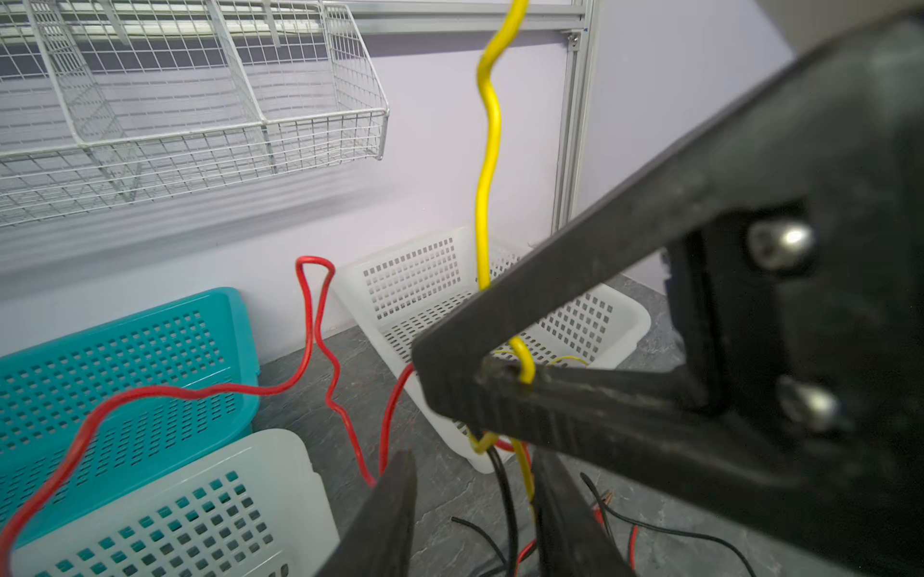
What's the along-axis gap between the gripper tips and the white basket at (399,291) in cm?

40.2 cm

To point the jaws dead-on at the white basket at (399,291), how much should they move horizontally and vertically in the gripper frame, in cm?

Left: 10.4 cm / down: 15.7 cm

